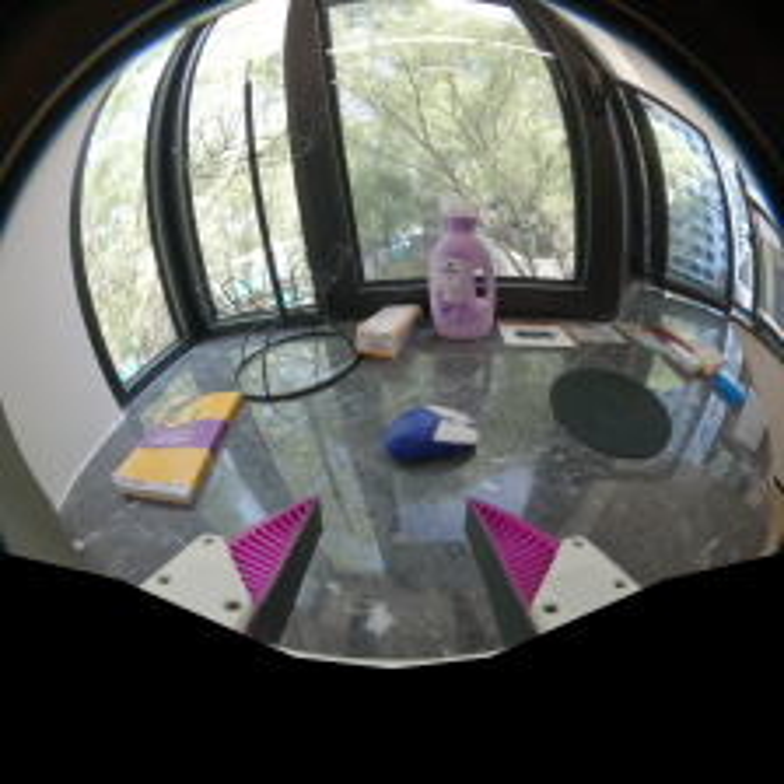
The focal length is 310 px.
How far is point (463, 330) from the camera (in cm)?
57.7
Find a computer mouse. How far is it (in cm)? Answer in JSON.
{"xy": [425, 432], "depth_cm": 32.4}
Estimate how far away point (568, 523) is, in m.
0.238
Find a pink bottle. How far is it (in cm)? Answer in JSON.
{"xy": [460, 313], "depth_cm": 55.8}
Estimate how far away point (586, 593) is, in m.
0.062
